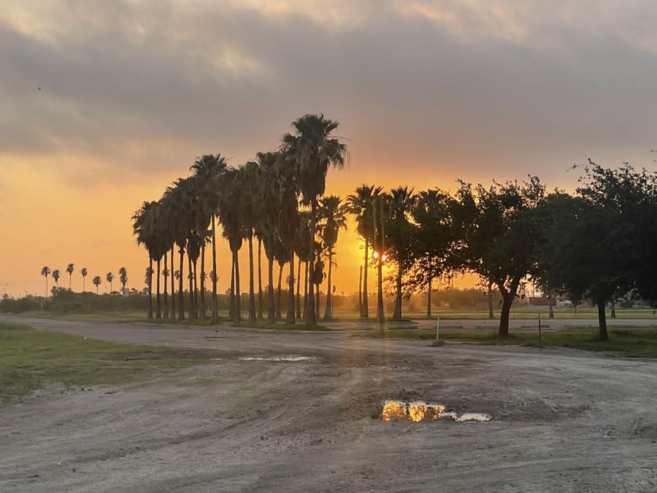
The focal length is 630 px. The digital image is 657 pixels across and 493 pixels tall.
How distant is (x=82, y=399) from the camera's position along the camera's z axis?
14727 mm

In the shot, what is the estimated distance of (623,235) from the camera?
3086 centimetres

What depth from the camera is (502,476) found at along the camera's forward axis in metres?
7.84

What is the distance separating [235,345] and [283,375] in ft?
53.6

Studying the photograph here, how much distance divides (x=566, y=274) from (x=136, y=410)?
25.9m

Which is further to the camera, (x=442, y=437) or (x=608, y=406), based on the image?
(x=608, y=406)

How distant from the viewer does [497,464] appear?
8453 mm

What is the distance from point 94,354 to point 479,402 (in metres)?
19.5

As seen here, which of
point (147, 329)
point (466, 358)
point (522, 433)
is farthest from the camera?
point (147, 329)

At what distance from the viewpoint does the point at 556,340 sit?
3606 centimetres

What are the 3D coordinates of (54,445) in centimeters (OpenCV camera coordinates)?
(-428, 310, 988)

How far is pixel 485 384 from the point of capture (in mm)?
17375

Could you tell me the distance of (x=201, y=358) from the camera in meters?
26.0

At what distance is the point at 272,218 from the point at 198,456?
55.5 meters

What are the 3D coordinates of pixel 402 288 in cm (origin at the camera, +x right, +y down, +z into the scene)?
(540, 309, 4612)

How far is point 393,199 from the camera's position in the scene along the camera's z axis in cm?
7738

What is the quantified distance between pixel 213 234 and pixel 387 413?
65.6 meters

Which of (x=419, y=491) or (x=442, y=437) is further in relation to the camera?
(x=442, y=437)

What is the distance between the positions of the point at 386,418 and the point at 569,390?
6.26 m

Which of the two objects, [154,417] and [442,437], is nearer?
[442,437]

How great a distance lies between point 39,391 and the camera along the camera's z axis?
1608 centimetres

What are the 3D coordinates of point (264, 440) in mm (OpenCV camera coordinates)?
(-1027, 3110, 10172)

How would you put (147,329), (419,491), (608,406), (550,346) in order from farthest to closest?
1. (147,329)
2. (550,346)
3. (608,406)
4. (419,491)
